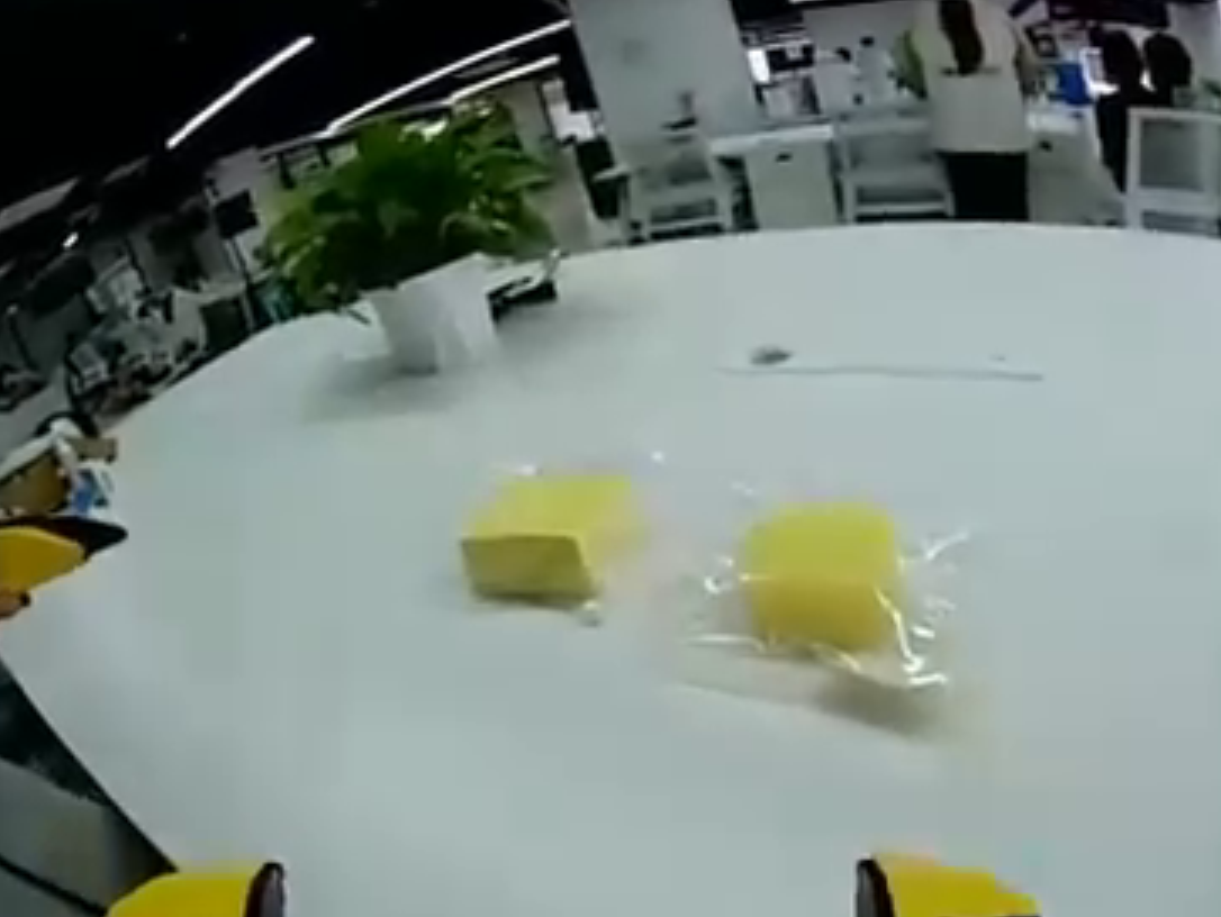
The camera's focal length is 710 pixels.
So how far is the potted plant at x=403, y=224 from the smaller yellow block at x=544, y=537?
53.8 centimetres
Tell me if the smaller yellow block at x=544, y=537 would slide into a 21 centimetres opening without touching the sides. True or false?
true
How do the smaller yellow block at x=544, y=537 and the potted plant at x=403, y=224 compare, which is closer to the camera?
the smaller yellow block
